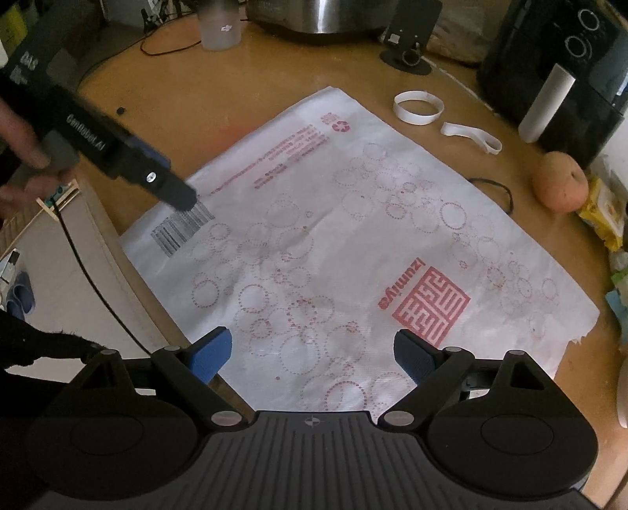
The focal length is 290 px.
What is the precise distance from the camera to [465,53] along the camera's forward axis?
416mm

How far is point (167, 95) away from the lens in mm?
317

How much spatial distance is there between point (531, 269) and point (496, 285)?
54 millimetres

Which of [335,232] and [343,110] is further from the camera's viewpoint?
[343,110]

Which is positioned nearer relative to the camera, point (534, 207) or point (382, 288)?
point (382, 288)

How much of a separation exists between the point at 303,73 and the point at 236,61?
0.113m

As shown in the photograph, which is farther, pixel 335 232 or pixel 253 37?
pixel 253 37

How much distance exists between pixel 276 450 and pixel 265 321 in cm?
15.0

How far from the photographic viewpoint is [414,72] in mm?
366

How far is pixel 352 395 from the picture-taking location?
176mm

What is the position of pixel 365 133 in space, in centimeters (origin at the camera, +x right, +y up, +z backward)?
(5.8, 13.5, -28.2)

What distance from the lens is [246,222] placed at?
22.9 centimetres

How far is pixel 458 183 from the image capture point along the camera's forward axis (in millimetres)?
257

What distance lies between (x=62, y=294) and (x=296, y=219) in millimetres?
1187

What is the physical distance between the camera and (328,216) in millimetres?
235

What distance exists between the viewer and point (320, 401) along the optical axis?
173 mm

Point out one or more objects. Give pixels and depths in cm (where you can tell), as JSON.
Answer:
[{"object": "white ring", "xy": [418, 107]}, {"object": "fruit", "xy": [561, 183]}, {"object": "bag", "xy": [353, 243], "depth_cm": 22.4}, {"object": "desk", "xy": [220, 102], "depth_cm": 30.6}, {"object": "dark bar", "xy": [118, 157]}]

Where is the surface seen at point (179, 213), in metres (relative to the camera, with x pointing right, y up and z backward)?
(-0.112, 0.042, -0.232)
